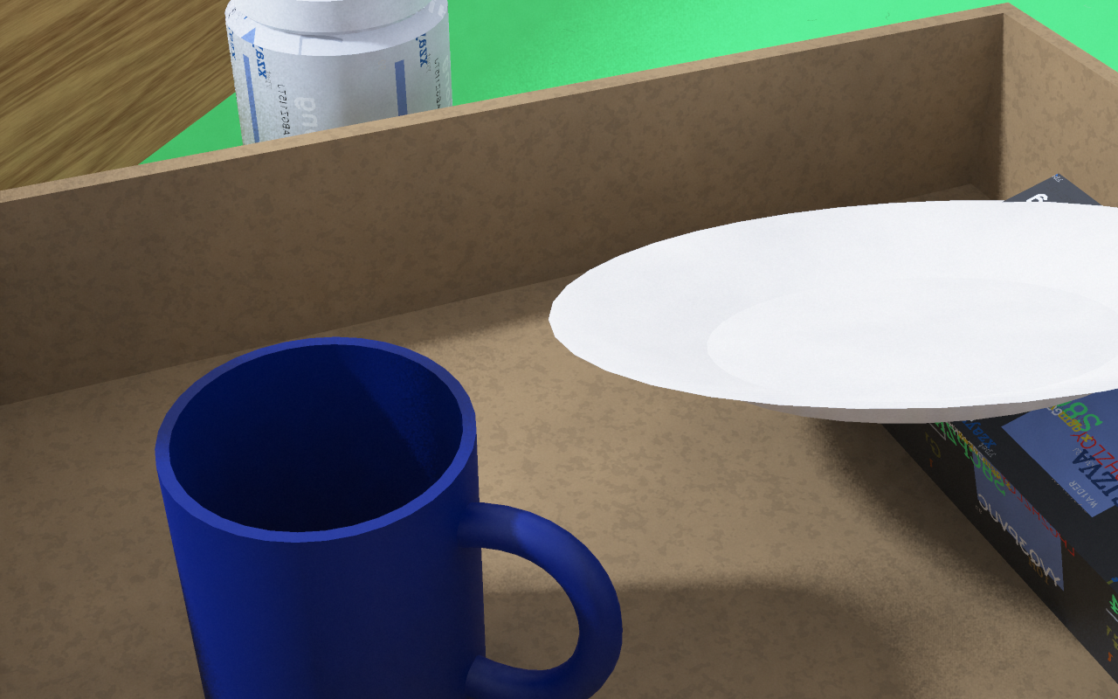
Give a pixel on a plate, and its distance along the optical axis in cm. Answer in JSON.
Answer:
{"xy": [866, 310], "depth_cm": 42.5}

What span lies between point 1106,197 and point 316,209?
270mm

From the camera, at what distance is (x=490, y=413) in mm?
479

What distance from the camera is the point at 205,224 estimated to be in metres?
0.473

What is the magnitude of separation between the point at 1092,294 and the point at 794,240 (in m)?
0.095

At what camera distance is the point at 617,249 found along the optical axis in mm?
543

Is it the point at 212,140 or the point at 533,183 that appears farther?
the point at 212,140

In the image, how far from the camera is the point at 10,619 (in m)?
0.408

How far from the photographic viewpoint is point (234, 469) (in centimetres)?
36.7

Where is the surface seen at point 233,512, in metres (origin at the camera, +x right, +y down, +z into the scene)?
(-0.080, 0.040, 0.372)

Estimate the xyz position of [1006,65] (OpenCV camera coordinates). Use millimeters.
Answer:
(165, -105, 556)

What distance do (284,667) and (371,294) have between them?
0.204m

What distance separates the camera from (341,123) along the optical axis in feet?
1.698

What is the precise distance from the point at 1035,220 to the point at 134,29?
2.546 feet

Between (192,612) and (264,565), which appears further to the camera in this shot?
(192,612)

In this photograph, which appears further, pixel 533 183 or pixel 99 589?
pixel 533 183

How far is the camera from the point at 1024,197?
47.3 centimetres

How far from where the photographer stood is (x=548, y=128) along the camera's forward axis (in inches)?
19.79
